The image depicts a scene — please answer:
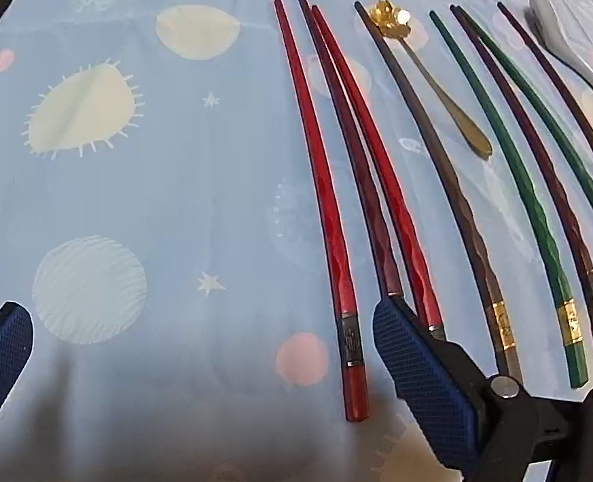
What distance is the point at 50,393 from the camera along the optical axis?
0.131 metres

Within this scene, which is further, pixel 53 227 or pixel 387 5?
pixel 387 5

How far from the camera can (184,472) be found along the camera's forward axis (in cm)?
12.7

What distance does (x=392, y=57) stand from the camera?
0.722 feet

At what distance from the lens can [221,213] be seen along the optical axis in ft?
0.560

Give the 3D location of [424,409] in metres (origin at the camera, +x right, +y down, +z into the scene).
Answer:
(0.032, 0.041, 0.093)

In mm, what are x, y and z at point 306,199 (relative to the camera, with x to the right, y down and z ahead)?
(4, -18, 178)

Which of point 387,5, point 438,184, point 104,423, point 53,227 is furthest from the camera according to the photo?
point 387,5

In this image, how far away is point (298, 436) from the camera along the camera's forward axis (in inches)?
5.39

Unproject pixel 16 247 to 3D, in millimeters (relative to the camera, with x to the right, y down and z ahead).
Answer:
(-120, 6, 152)

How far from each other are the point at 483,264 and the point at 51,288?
18.1cm

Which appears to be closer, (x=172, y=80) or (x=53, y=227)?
(x=53, y=227)

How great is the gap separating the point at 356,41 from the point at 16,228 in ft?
0.690

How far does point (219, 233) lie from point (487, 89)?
0.178 metres

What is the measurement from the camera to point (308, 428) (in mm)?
139

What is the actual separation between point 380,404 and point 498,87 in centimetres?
19.0

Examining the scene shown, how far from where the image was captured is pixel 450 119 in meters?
0.205

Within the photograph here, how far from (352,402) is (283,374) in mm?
27

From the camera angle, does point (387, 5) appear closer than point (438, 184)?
No

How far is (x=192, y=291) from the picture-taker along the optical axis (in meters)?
0.156

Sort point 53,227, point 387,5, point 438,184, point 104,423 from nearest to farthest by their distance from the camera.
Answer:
point 104,423 → point 53,227 → point 438,184 → point 387,5

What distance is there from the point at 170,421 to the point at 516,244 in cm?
16.3

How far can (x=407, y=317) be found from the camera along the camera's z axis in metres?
0.109
